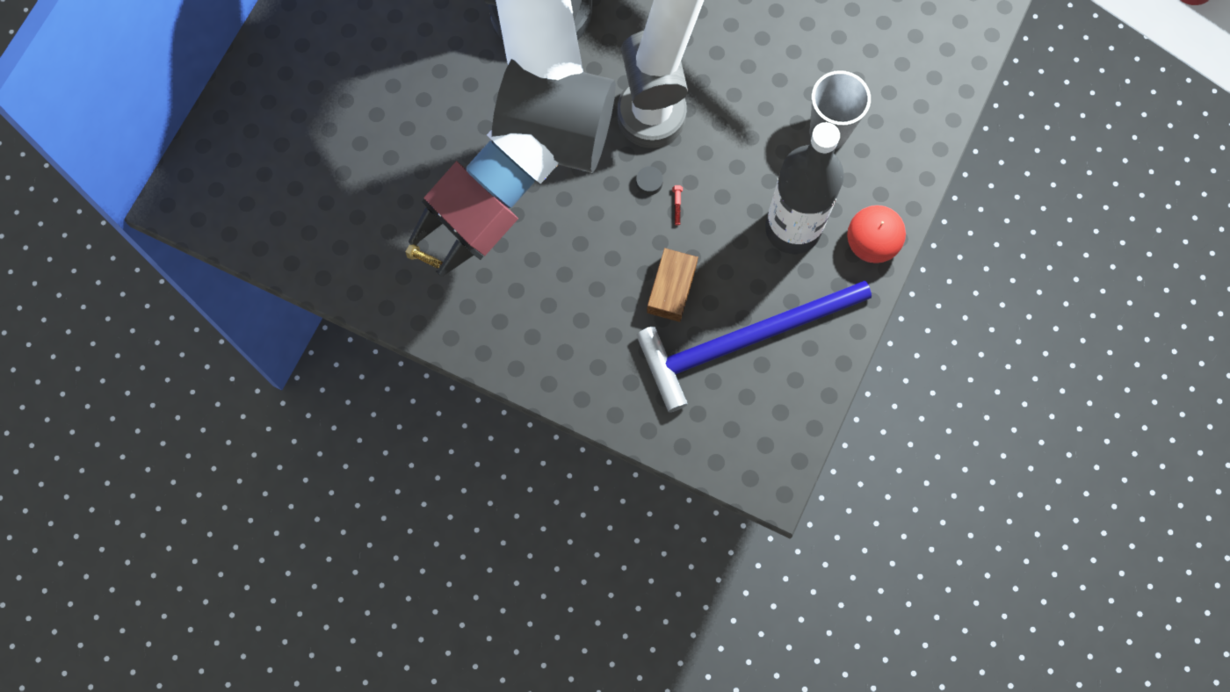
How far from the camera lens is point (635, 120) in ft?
6.12

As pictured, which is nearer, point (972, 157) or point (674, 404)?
point (674, 404)

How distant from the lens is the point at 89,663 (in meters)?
2.63

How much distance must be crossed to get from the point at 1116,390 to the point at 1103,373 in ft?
0.14

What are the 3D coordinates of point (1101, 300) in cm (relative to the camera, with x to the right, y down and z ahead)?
(98.5, -9.2, 281.9)

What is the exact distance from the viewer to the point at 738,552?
2.69 meters

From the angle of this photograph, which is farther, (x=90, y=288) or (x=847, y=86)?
(x=90, y=288)

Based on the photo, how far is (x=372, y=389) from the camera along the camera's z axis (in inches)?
109.11

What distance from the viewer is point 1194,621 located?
2.65 metres

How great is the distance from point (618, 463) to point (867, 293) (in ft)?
3.34

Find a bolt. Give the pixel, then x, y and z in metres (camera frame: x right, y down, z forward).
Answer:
[677,205], at (0.084, -0.189, 1.862)

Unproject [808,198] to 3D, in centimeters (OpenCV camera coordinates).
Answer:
(23.2, -17.8, 166.8)

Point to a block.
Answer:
[672, 284]

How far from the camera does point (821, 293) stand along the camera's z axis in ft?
6.03

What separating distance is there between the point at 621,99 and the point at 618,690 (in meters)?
1.23

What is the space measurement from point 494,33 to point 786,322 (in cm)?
58.0

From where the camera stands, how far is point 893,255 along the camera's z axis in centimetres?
180.8

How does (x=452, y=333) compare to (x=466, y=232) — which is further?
(x=452, y=333)

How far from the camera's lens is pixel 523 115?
1.56 metres
